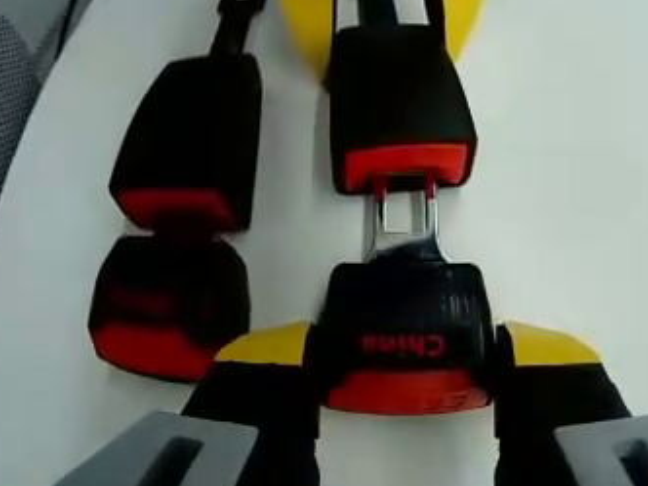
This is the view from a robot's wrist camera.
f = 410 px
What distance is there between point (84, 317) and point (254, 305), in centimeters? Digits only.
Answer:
8
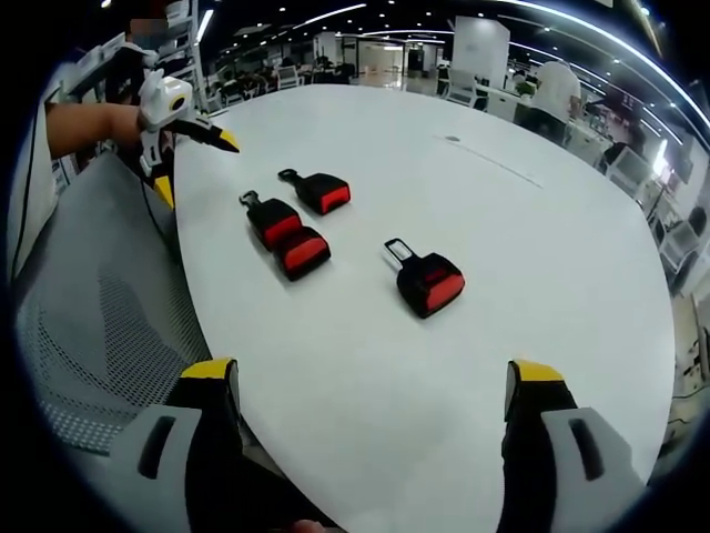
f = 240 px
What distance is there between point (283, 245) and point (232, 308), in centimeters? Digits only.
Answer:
8
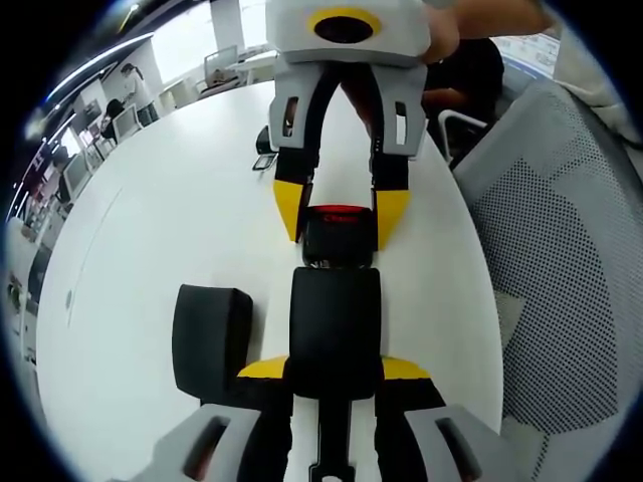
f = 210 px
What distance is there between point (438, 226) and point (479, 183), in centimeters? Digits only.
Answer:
9
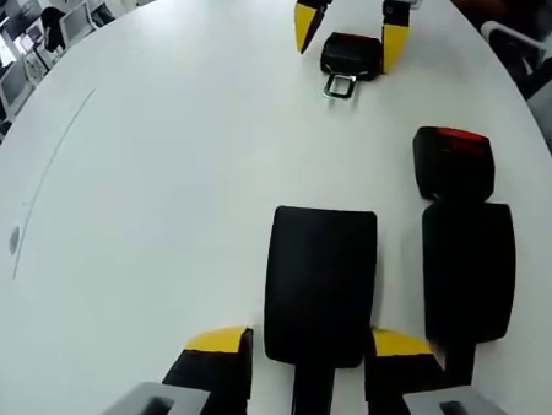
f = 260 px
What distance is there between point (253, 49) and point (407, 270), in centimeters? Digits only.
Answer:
25
